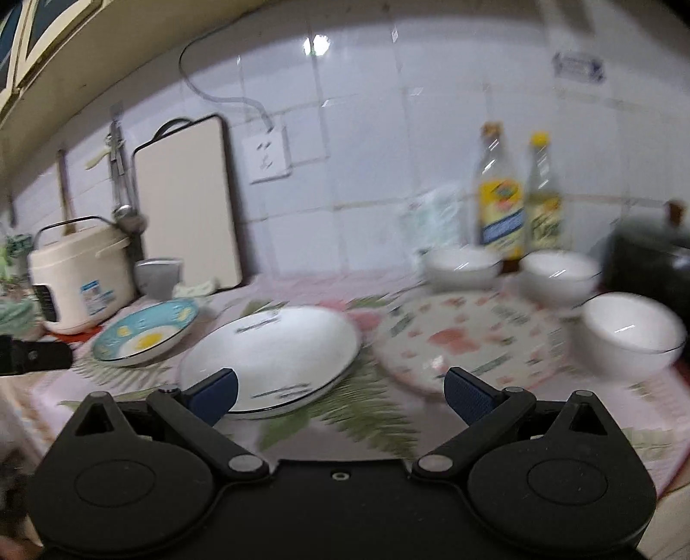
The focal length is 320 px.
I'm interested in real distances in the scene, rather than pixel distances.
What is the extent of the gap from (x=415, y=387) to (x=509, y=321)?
0.15m

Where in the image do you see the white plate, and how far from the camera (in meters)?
[276,351], 0.376 meters

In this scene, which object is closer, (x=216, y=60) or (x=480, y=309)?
(x=480, y=309)

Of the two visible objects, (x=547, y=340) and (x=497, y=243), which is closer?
(x=547, y=340)

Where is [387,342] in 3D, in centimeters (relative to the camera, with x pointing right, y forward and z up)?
(5.0, 33.3, -4.5)

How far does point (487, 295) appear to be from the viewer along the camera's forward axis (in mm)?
376

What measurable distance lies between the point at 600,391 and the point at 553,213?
0.34 meters

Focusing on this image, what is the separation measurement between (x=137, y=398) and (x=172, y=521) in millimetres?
372

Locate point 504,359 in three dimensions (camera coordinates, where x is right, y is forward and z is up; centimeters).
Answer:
(16.5, 29.1, -6.0)

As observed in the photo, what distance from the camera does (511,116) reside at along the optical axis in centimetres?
44.6

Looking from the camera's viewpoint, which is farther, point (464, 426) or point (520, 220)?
point (520, 220)

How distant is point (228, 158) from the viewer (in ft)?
1.89

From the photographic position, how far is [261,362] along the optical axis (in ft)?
1.18

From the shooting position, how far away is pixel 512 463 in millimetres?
52

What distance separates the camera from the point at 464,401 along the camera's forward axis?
113mm

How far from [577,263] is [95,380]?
74.0 centimetres

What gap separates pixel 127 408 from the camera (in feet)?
0.25

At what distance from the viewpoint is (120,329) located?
483 millimetres
